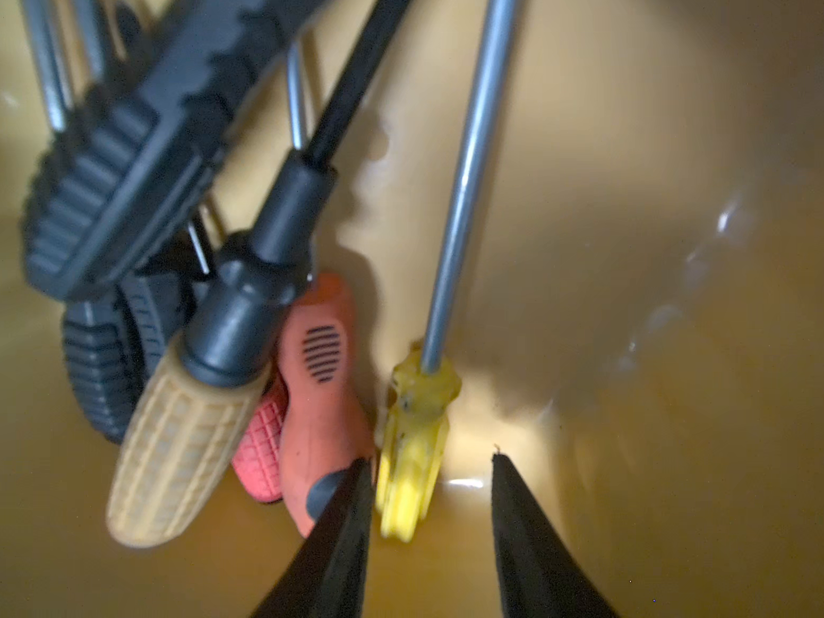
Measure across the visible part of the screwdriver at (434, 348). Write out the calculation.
Physical span ≈ 13.1 cm
Endpoints: (387, 536), (508, 58)
Span in the image = √((508 − 387)² + (536 − 58)²) = 493 px
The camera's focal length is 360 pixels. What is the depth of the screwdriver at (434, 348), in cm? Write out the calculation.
Depth = focal length × physical span / span in the image = 360 × 13.1 / 493 = 9.6 cm
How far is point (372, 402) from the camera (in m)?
0.12
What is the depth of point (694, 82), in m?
0.07
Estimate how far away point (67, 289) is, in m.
0.07
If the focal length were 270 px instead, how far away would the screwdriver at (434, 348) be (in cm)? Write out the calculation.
Depth = focal length × physical span / span in the image = 270 × 13.1 / 493 = 7.2 cm
